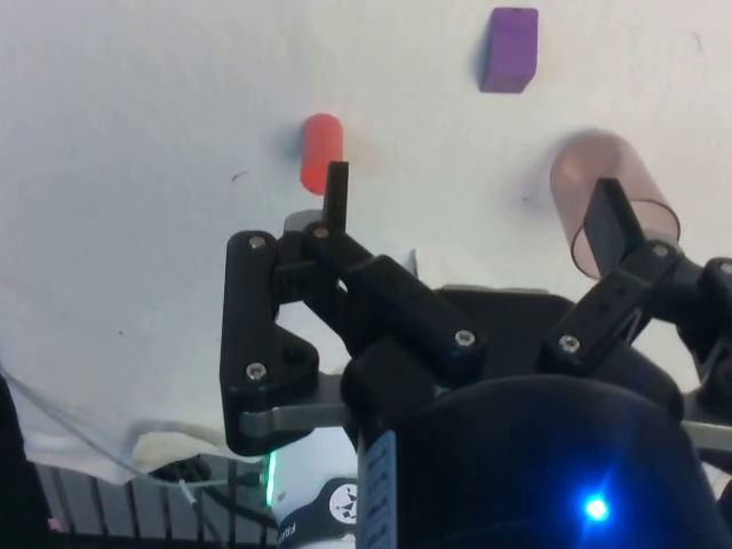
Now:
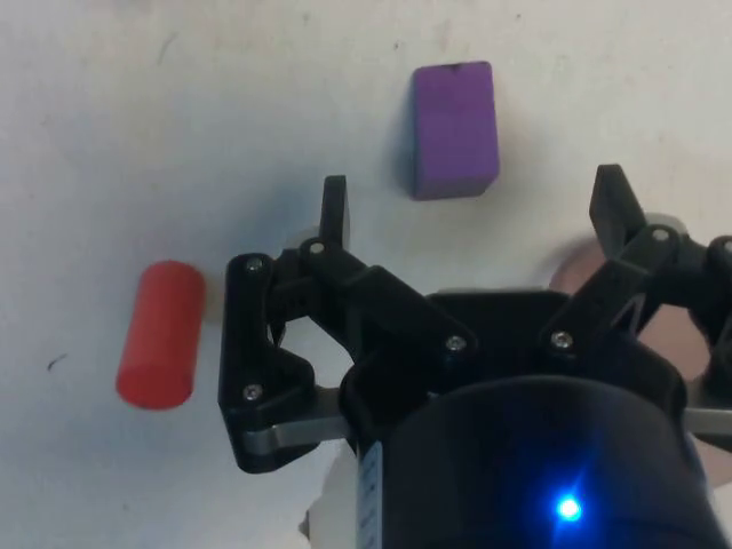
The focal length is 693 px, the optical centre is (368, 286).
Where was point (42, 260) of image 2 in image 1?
[251, 104]
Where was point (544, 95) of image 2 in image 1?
[567, 33]
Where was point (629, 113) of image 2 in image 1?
[615, 51]
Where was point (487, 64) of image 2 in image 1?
[536, 10]
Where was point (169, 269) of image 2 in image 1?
[325, 119]
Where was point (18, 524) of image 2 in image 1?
[175, 301]
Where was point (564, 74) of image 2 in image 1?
[579, 22]
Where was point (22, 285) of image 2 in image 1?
[233, 119]
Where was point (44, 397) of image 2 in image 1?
[222, 202]
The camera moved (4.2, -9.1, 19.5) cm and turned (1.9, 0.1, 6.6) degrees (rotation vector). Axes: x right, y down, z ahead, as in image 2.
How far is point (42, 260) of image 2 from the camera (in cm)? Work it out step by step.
Match in image 1: (251, 104)
Lens distortion: small
With the camera's turn undone = (251, 104) rotated by (-1.9, -0.1, -6.6) degrees = (232, 143)
Shift in x = 232 - 42 = 190 px
Pixels from centre = 232 - 368 = -136 px
Depth = (focal length * move right - pixels from centre * move ahead) / shift = (693 * 4.2 - (-136) * 19.5) / 190 = (2910.6 - (-2652)) / 190 = 5562.6 / 190 = 29.3 cm
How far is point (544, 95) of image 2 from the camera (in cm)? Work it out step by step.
Match in image 1: (567, 33)
Lens distortion: small
With the camera's turn undone = (567, 33) rotated by (-1.9, -0.1, -6.6) degrees = (535, 38)
Shift in y = 38 - 95 = -57 px
Pixels from centre = 38 - 286 = -248 px
Depth = (focal length * move down - pixels from centre * move ahead) / shift = (693 * (-9.1) - (-248) * 19.5) / (-57) = (-6306.3 - (-4836)) / (-57) = -1470.3 / (-57) = 25.8 cm
